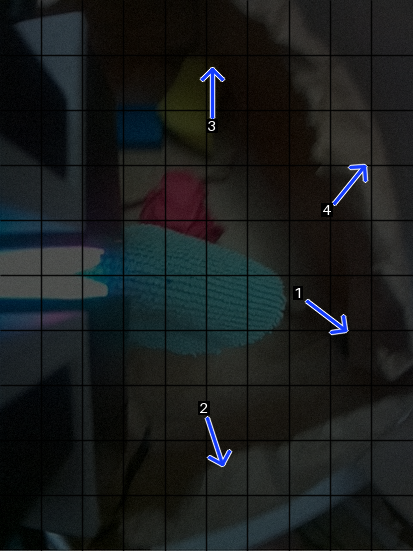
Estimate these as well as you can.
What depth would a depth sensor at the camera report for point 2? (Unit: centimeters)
approx. 11.0 centimeters

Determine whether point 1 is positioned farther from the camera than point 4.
yes

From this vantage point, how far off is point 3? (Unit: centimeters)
approx. 20.1 centimeters

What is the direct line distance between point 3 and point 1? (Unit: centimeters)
approx. 21.9 centimeters

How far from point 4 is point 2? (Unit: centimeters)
approx. 13.5 centimeters

